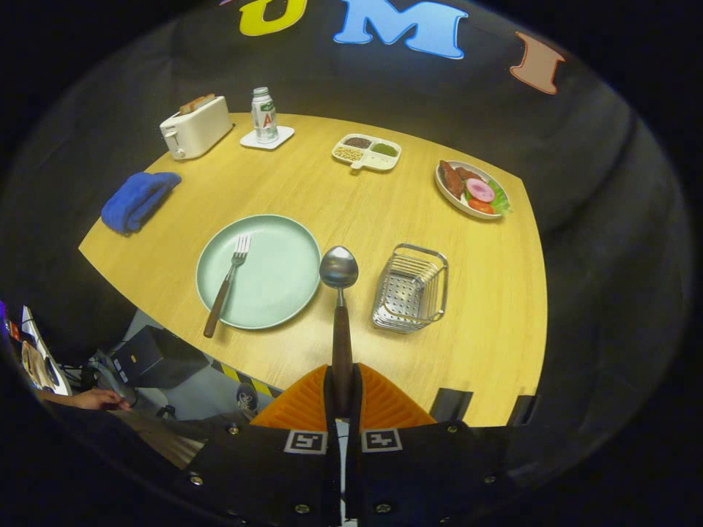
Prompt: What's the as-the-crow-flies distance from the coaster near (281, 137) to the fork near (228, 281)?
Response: ~0.507 metres

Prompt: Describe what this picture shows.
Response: A gripper holds a spoon over a wooden table set with a plate and fork, a metal basket, a toaster, a bottle, a blue cloth and dishes of food, with black fabric behind.

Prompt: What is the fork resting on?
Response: The fork is resting on the light green plate.

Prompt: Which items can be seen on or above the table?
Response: Toaster, bottle, blue cloth, plate, fork, spoon, wire basket, divided dish, bowl of food

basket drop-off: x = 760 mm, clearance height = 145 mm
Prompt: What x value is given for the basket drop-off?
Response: The x value for the basket drop-off is 760 mm.

